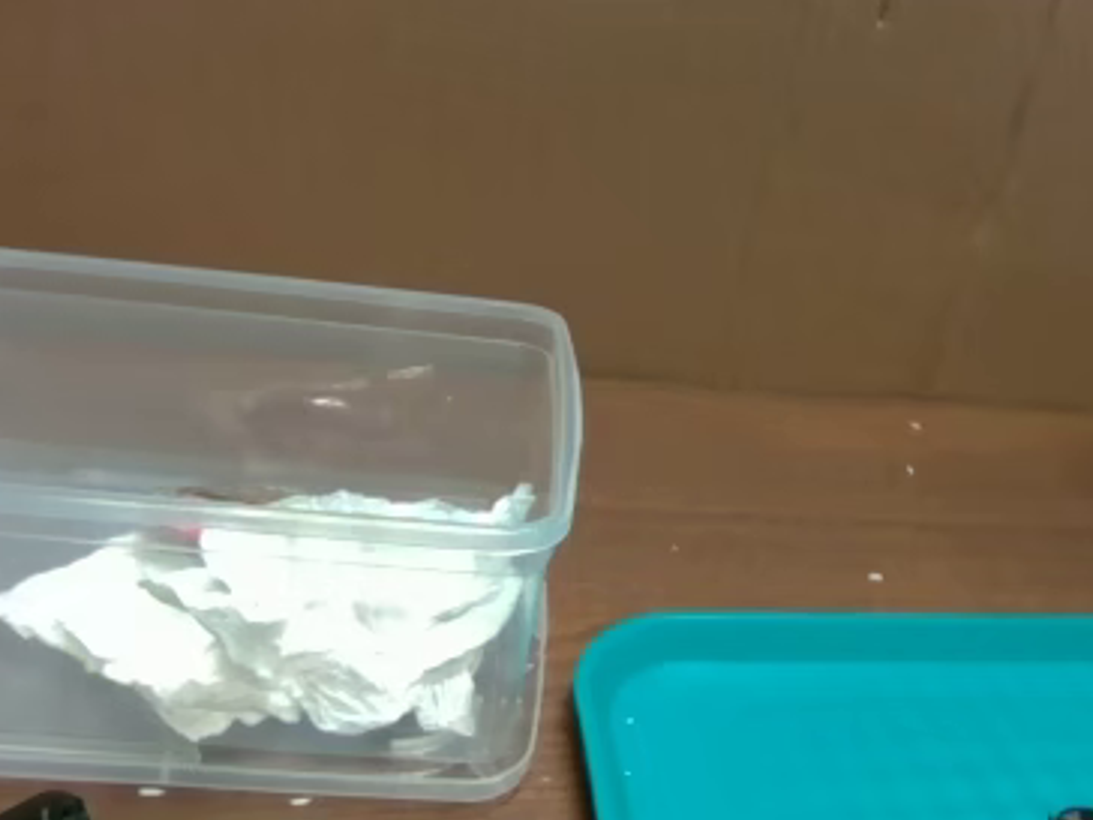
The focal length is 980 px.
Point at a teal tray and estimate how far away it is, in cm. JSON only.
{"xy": [839, 755], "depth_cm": 34.8}
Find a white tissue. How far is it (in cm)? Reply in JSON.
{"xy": [283, 629], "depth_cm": 28.5}
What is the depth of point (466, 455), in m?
0.445
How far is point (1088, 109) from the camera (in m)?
0.570
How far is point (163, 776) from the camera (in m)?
0.301
